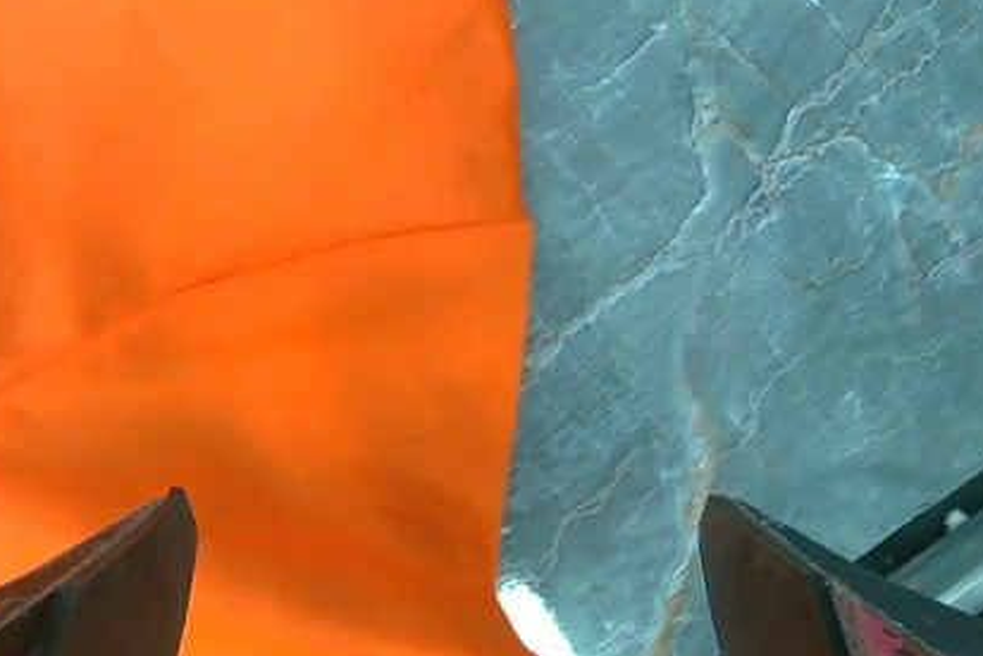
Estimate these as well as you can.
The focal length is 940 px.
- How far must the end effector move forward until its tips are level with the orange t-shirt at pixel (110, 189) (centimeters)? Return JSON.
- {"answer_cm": 6}
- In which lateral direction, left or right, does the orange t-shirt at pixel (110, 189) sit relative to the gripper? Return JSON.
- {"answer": "left"}
